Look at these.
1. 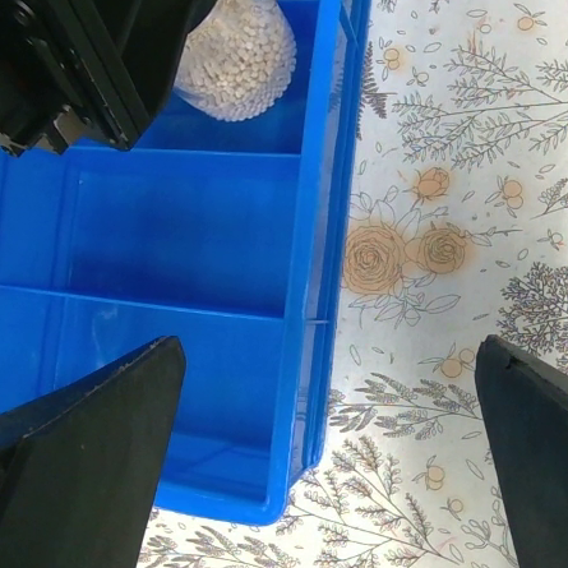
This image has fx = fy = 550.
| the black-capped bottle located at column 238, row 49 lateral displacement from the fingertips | Left by 1.5 inches |
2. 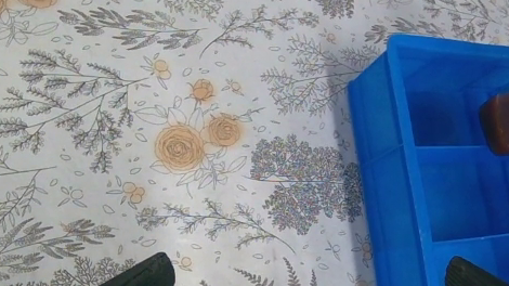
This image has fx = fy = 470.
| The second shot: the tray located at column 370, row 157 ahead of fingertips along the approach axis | 8.7 inches |
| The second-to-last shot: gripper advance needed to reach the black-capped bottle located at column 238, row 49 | 5.4 inches |
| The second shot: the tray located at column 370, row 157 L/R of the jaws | Right |
